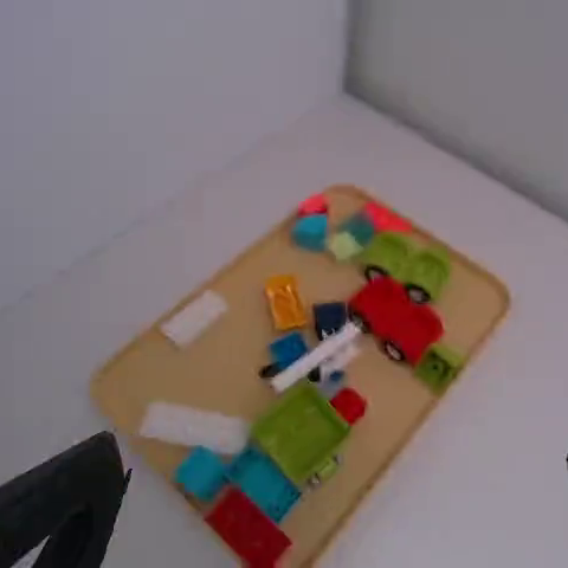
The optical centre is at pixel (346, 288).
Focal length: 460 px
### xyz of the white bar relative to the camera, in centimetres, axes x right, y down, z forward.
-2.7, 6.4, 42.2

